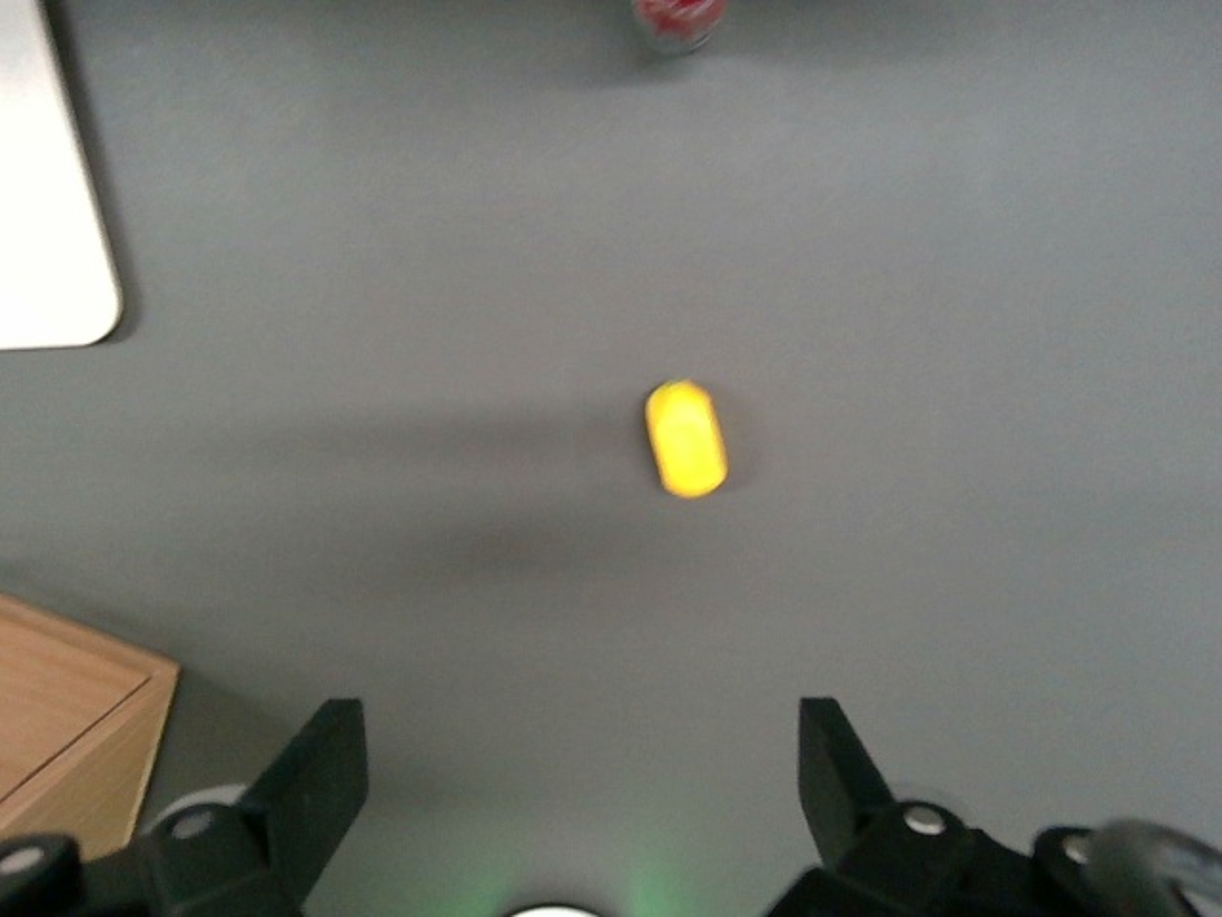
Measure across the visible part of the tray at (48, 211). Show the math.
True size ≈ 18.6 cm
Edge pixels: (63, 65), (63, 346)
Size in the image = 346 − 65 = 281 px
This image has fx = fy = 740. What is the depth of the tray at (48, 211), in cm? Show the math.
Distance from the camera = focal length × true size ÷ size in the image = 740 × 18.6 ÷ 281 = 49.0 cm
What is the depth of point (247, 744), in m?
0.64
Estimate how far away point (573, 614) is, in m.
0.58
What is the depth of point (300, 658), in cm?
60.6
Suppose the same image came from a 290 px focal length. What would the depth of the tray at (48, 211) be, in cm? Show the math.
Distance from the camera = focal length × true size ÷ size in the image = 290 × 18.6 ÷ 281 = 19.2 cm
